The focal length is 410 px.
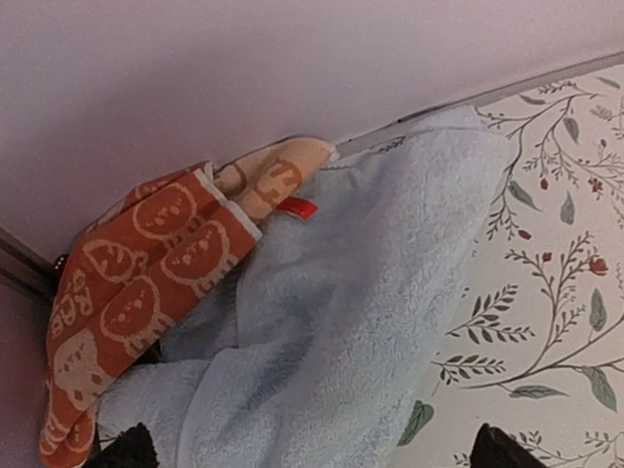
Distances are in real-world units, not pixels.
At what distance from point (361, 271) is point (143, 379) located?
158 millimetres

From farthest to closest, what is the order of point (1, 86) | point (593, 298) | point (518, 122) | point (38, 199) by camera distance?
1. point (518, 122)
2. point (38, 199)
3. point (593, 298)
4. point (1, 86)

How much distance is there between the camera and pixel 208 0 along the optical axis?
0.706ft

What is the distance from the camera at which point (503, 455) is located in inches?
2.91

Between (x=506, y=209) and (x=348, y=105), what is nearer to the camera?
(x=506, y=209)

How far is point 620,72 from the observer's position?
33.5 centimetres

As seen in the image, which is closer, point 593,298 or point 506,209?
point 593,298

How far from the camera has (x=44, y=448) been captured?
233mm

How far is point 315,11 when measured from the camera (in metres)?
0.246

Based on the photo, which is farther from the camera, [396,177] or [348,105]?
[348,105]

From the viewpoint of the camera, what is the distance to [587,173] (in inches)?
11.29

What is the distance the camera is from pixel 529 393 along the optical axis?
0.724 ft

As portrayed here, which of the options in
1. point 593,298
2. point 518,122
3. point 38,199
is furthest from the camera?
point 518,122

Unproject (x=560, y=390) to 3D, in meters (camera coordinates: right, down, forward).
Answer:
(0.159, 0.098, 0.217)

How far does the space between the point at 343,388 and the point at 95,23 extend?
0.809 feet

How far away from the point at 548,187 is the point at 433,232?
0.134m

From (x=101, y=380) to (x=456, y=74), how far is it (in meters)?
0.370

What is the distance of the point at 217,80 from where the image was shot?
266 millimetres

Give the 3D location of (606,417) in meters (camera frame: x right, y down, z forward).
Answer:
(0.190, 0.117, 0.200)

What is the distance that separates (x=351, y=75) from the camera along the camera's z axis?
300 mm

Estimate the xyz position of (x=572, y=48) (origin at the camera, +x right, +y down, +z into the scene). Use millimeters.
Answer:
(270, -195, 340)

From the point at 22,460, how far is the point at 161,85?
303 millimetres

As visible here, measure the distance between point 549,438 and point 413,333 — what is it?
122 mm
